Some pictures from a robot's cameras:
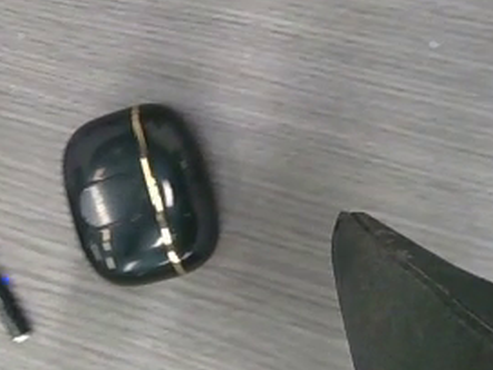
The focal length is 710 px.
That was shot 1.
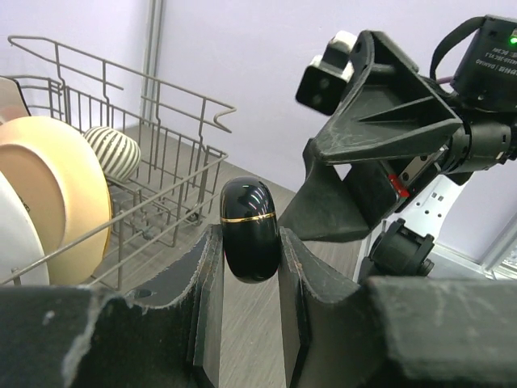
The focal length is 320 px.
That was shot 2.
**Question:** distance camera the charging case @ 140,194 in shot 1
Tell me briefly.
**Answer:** Roughly 207 millimeters.

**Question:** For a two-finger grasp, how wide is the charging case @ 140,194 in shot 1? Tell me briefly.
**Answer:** Something like 43 millimeters.

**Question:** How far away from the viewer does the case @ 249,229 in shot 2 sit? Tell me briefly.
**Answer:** Its depth is about 116 millimeters.

